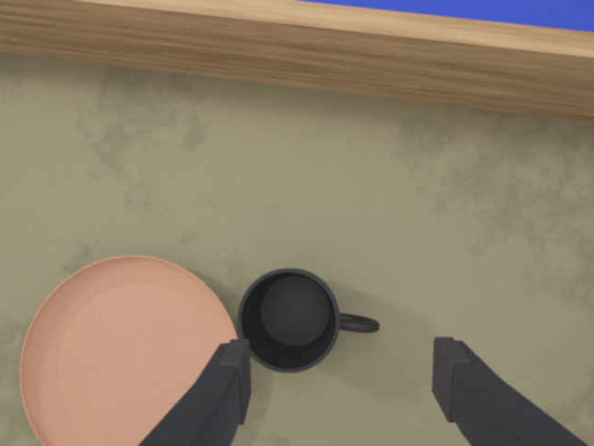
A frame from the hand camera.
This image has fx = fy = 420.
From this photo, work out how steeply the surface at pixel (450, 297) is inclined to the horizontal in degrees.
0
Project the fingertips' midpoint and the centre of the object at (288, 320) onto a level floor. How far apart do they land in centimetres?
4.5
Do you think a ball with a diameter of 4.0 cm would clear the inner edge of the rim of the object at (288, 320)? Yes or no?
yes
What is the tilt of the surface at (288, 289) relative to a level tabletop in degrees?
0
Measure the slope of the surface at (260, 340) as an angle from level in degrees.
85
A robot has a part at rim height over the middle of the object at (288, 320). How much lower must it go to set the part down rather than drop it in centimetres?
6.8
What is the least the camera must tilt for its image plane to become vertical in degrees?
83
